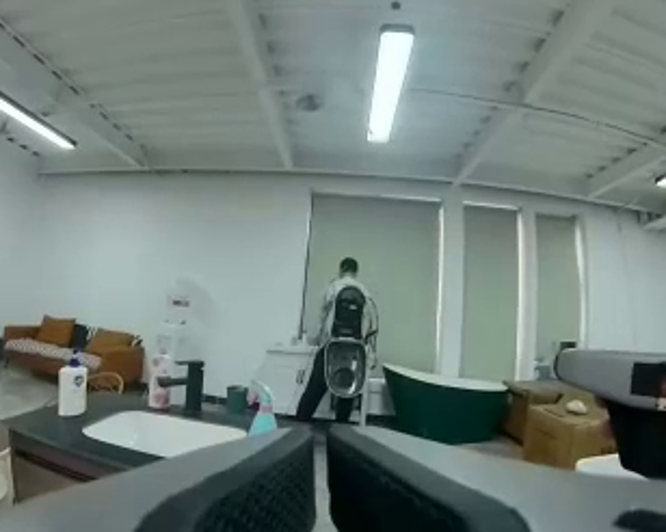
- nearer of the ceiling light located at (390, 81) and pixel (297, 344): The ceiling light located at (390, 81)
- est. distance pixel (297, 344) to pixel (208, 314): 104 centimeters
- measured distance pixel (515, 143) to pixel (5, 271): 616 centimeters
